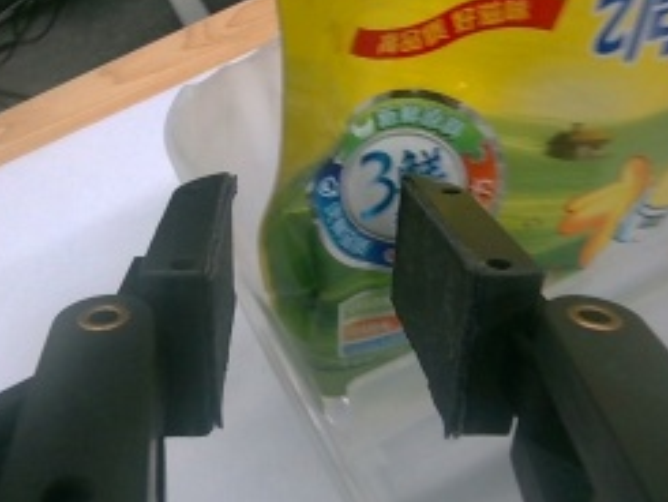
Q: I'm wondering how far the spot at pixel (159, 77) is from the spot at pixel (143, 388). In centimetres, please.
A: approx. 29.9 cm
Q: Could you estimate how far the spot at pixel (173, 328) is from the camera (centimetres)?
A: approx. 8.1 cm
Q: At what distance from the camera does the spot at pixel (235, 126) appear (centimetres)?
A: approx. 18.0 cm
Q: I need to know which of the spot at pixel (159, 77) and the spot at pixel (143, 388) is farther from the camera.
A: the spot at pixel (159, 77)
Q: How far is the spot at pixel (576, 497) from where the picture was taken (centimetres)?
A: approx. 7.3 cm
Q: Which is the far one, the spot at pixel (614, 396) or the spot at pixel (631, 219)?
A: the spot at pixel (631, 219)
